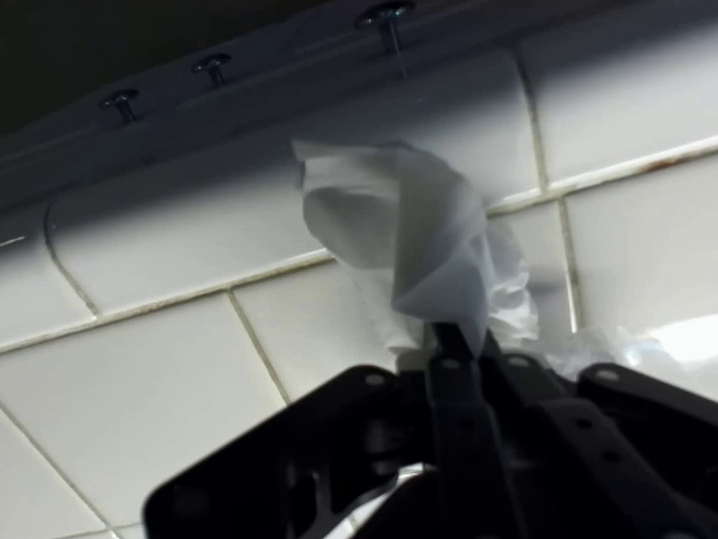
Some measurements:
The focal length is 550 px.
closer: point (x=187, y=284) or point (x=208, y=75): point (x=187, y=284)
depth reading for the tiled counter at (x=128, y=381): 8 in
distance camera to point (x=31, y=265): 7 in
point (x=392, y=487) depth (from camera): 5 in
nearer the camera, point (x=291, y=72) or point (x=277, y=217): point (x=277, y=217)
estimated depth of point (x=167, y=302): 7 in
